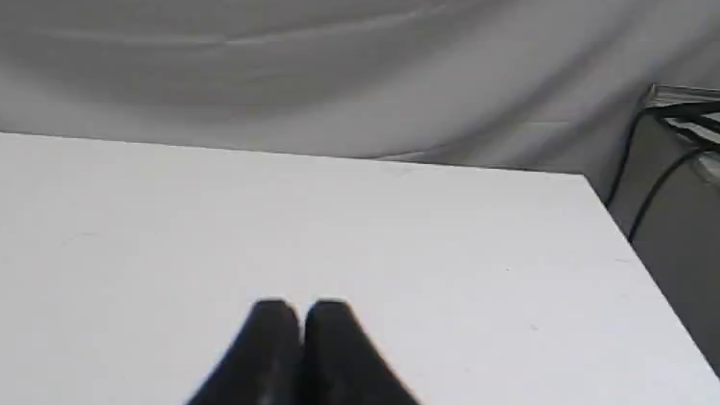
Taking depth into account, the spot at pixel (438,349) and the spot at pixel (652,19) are ninety-five centimetres apart.
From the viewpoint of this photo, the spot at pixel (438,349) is forty-nine centimetres away.
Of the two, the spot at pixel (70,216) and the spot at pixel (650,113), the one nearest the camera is the spot at pixel (70,216).
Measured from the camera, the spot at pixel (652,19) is one hundred twenty-nine centimetres away.
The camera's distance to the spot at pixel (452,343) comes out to fifty centimetres.
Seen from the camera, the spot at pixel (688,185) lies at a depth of one hundred fifteen centimetres.
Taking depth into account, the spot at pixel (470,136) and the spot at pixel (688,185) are thirty-two centimetres apart.
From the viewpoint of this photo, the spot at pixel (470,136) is one hundred thirty-two centimetres away.
